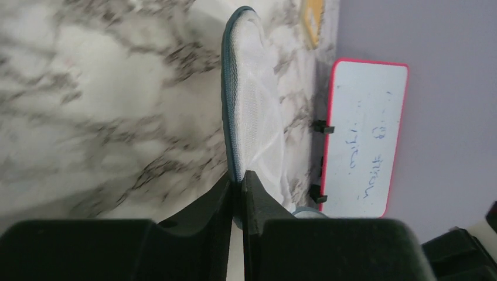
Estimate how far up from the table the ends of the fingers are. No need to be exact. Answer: The tips are 5 cm up.
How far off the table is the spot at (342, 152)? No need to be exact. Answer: Its height is 6 cm.
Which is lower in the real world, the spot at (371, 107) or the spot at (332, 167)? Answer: It's the spot at (332, 167).
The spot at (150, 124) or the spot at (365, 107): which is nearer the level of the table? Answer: The spot at (150, 124) is lower.
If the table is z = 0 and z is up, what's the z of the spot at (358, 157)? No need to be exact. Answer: Its height is 9 cm.
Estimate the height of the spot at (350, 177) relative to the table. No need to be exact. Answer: It's 8 cm up.
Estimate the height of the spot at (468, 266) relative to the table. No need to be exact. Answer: It's 21 cm up.
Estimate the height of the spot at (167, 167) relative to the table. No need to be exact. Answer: It's 0 cm up.
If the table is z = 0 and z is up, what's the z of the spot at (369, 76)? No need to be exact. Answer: Its height is 9 cm.
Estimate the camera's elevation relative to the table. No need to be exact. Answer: The camera is at 12 cm.
